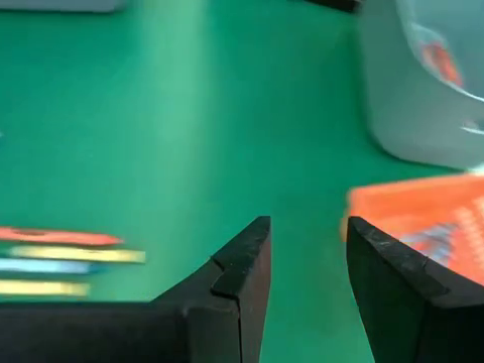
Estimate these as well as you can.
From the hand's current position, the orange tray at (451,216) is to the right.
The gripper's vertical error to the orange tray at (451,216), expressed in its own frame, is 9.4 cm down.
